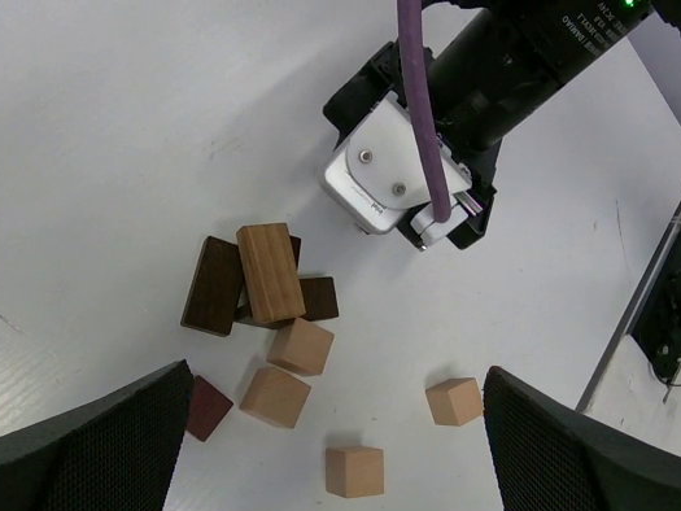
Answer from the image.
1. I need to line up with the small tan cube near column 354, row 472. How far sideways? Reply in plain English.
Around 0.2 inches right.
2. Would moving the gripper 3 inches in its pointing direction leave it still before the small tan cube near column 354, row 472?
nope
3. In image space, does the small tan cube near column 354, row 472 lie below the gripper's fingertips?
Yep.
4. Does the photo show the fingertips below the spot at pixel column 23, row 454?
Nope.
